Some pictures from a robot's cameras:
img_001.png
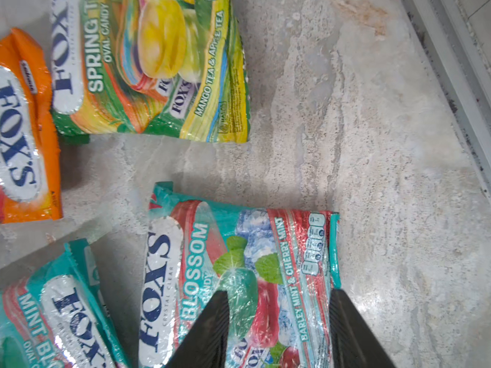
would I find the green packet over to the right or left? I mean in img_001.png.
left

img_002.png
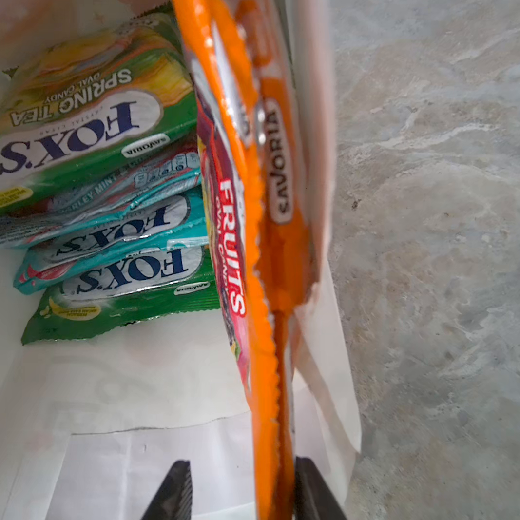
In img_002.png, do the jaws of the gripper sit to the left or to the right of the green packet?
right

